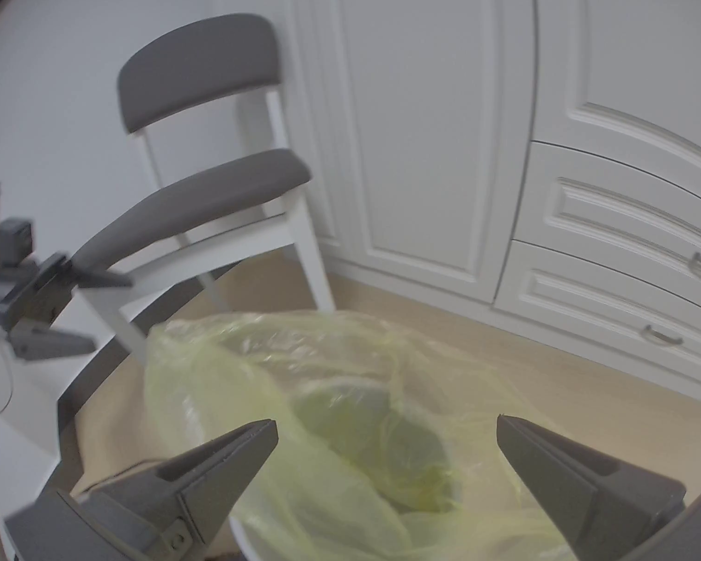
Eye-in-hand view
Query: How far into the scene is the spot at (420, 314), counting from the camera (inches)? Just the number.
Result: 24.9
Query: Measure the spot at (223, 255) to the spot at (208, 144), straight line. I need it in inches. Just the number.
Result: 26.0
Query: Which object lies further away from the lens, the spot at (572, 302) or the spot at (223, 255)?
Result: spot at (572, 302)
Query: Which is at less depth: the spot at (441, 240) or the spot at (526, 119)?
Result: spot at (526, 119)
